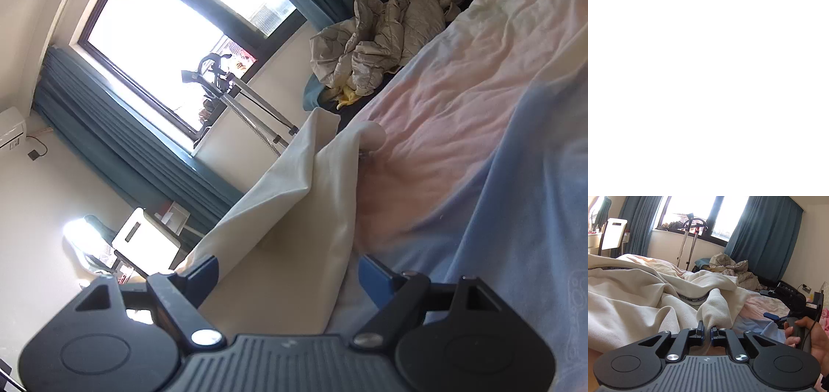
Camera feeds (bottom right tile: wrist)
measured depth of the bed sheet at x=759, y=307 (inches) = 23.4
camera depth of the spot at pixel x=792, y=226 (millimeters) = 1454
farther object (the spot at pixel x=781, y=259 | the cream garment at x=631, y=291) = spot at pixel x=781, y=259
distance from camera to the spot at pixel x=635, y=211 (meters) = 1.176
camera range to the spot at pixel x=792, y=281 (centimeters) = 163.6
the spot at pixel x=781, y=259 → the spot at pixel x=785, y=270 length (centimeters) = 23.5
